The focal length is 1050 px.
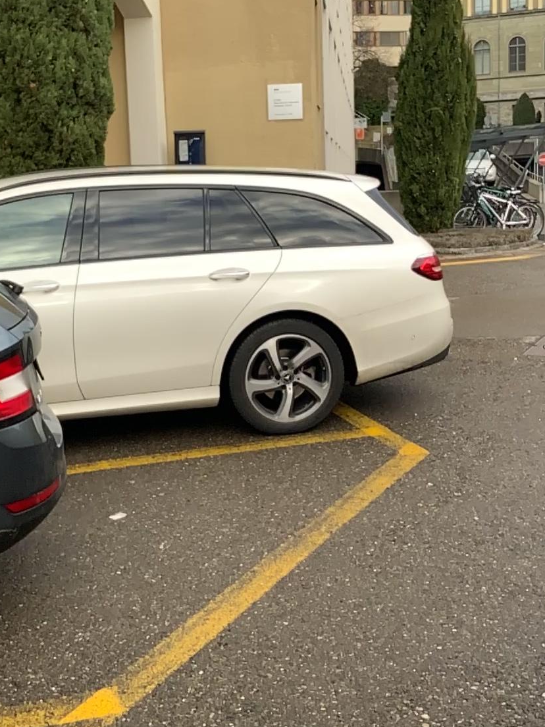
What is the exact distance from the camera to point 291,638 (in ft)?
11.5

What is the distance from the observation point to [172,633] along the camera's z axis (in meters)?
3.54

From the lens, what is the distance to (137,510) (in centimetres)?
460

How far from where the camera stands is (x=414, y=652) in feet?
11.1

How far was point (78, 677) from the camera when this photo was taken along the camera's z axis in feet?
10.7

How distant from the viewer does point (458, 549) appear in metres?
4.15

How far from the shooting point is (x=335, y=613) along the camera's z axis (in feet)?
12.0

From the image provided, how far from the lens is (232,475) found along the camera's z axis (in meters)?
5.01

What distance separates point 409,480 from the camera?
16.0 ft
